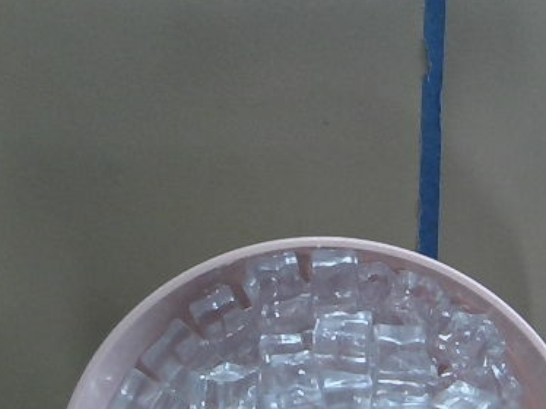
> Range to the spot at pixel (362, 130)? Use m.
about 0.329 meters
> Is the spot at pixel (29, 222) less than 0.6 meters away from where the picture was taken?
yes
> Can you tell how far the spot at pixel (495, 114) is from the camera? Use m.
about 0.322 meters
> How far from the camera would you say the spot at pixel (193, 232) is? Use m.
about 0.342 meters
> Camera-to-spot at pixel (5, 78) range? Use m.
about 0.342 meters
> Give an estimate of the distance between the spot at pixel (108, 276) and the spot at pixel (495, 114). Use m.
about 0.209 meters
